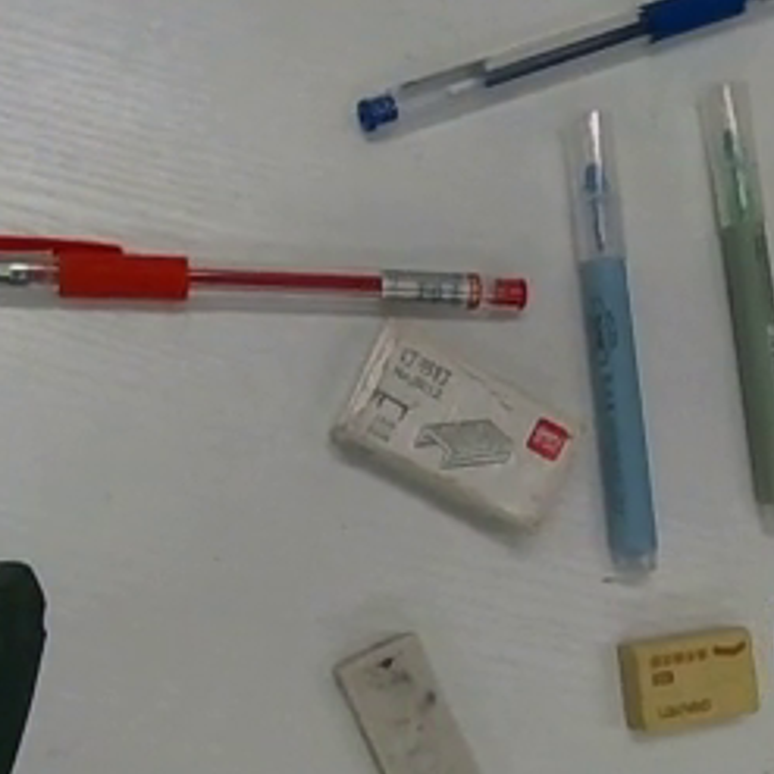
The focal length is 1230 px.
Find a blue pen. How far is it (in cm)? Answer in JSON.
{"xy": [596, 208], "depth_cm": 31.5}
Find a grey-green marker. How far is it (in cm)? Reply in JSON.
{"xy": [728, 114], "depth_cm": 33.3}
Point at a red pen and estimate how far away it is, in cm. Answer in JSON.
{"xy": [61, 264], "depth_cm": 27.5}
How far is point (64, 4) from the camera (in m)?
0.29
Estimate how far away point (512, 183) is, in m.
0.32
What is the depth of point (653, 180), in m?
0.33
